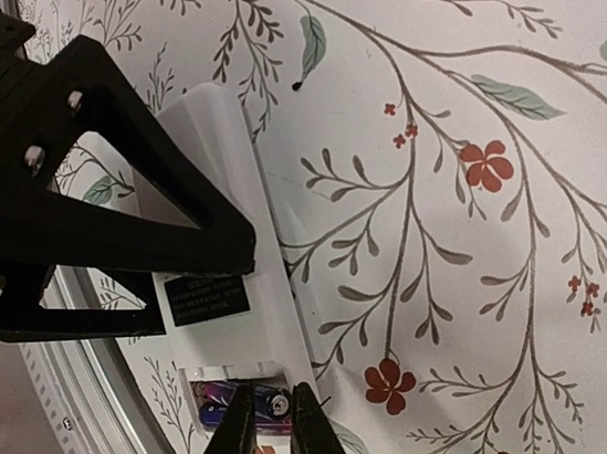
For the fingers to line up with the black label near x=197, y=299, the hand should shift 25 mm to the left.
